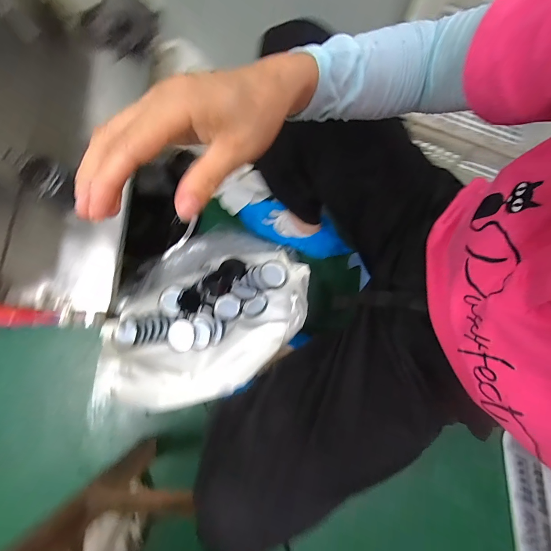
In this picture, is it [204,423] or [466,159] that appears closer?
[466,159]

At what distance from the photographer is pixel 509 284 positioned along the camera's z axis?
0.726ft

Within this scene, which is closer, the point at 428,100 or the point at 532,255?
the point at 532,255

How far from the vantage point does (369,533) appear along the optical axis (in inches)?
25.97

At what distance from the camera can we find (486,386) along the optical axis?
22.8 cm

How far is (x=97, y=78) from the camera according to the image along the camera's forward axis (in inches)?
22.79

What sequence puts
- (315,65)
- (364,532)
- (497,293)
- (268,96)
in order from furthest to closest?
(364,532) → (497,293) → (315,65) → (268,96)

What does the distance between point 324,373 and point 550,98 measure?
0.342 meters

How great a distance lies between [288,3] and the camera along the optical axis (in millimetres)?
569

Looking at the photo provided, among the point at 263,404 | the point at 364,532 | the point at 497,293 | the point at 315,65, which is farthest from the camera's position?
the point at 364,532

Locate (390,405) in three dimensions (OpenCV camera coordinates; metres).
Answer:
(0.147, 0.166, 0.382)

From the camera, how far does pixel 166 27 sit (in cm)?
59.2

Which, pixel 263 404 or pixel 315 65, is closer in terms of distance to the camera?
pixel 315 65

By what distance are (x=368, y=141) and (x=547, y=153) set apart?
29.9 cm

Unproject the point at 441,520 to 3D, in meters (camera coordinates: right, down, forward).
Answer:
(0.370, 0.547, 0.671)

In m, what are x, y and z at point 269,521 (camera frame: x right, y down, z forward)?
(-0.006, 0.240, 0.292)

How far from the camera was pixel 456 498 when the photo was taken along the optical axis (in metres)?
0.694

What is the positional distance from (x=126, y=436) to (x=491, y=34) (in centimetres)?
92.6

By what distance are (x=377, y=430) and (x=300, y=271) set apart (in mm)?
403

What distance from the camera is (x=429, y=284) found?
1.114 feet

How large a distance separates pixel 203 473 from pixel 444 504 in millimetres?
680

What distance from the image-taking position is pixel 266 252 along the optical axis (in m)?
0.721

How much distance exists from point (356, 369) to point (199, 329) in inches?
15.38
